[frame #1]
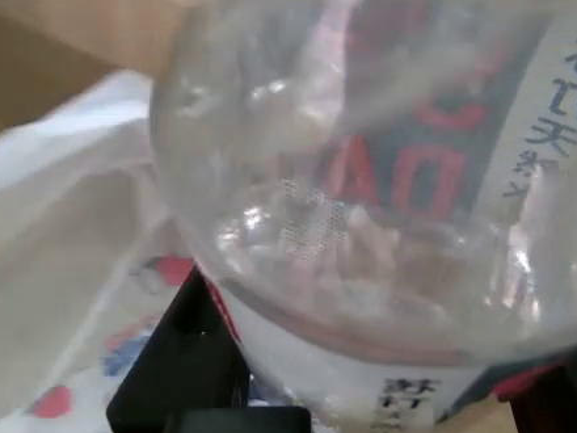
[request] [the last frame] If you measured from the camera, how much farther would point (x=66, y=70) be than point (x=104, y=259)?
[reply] ~12.9 cm
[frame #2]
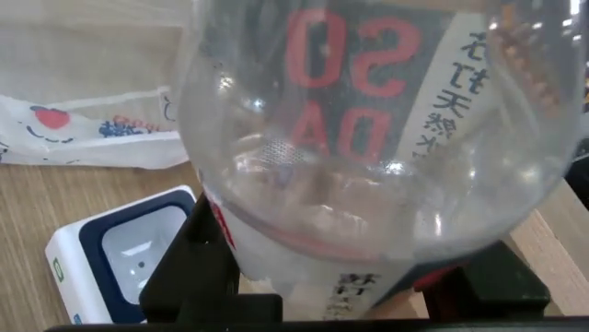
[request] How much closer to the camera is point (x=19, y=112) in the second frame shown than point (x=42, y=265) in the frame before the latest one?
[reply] 14.0 cm
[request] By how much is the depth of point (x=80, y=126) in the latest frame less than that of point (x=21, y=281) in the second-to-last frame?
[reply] 9.9 cm
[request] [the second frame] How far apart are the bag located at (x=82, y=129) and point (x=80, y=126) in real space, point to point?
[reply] ~0.5 cm
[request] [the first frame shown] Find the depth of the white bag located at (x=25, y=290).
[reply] ~40.1 cm
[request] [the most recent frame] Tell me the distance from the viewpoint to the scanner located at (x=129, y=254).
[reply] ~23.2 cm
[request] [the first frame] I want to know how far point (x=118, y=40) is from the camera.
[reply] ~51.2 cm
